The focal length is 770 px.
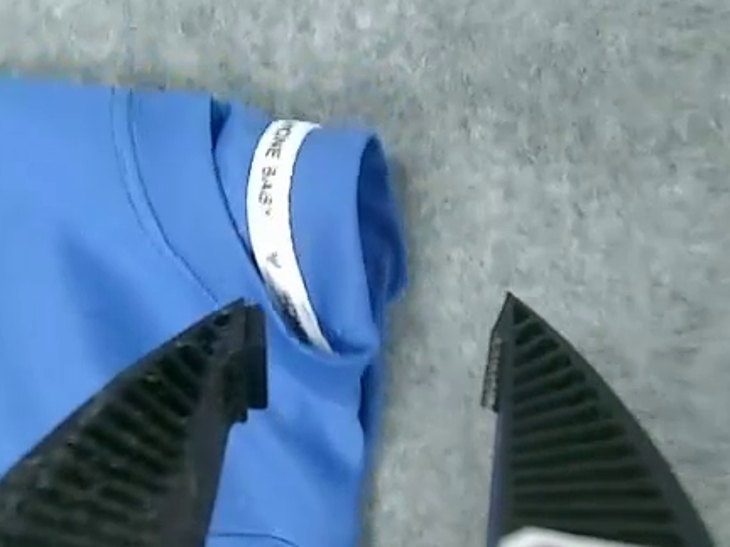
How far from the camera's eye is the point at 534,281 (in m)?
0.229

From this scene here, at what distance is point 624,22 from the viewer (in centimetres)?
21.7

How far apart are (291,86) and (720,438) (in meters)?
0.167

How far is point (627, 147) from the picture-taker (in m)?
0.225

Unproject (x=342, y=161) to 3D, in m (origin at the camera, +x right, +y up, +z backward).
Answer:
(-0.006, 0.029, -0.193)

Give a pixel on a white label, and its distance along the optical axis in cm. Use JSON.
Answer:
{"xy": [277, 222], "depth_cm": 19.5}

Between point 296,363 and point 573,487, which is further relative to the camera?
point 296,363

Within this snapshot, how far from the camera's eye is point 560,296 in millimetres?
231

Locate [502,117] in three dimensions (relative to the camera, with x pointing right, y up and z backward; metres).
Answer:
(0.039, 0.044, -0.218)

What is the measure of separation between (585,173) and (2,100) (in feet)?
0.531

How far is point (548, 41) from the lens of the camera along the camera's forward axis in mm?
215

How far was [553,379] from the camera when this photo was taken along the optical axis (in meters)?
0.111

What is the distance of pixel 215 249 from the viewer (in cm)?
19.9

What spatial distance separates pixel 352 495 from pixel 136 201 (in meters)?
0.105

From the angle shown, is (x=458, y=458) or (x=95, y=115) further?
(x=458, y=458)

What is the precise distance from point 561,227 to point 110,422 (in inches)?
6.29

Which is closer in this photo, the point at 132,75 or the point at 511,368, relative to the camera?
the point at 511,368

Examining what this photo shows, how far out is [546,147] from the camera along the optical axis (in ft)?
0.728
